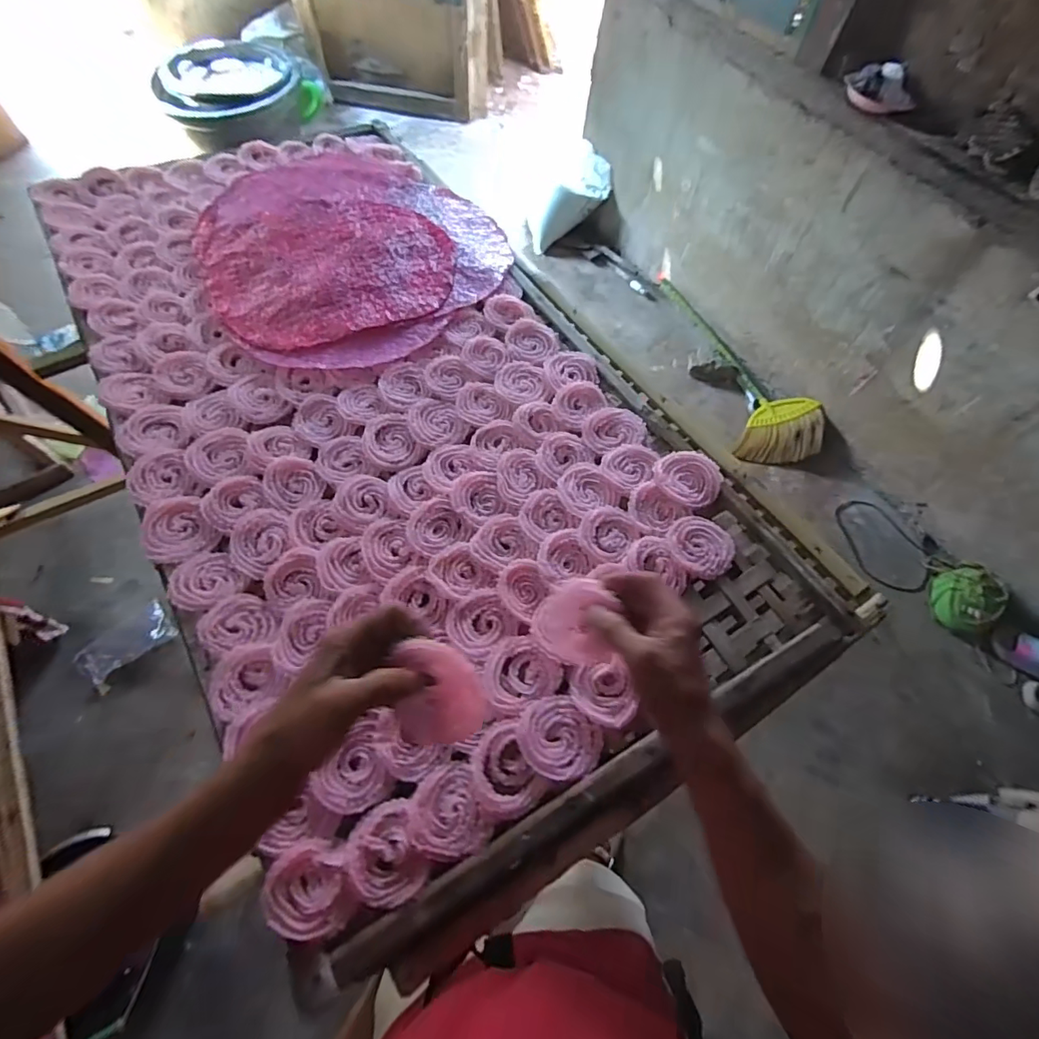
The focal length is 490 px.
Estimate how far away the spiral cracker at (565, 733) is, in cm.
48.0
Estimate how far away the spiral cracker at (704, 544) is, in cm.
57.5
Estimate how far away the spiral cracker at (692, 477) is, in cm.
61.3
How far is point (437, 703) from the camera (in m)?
0.333
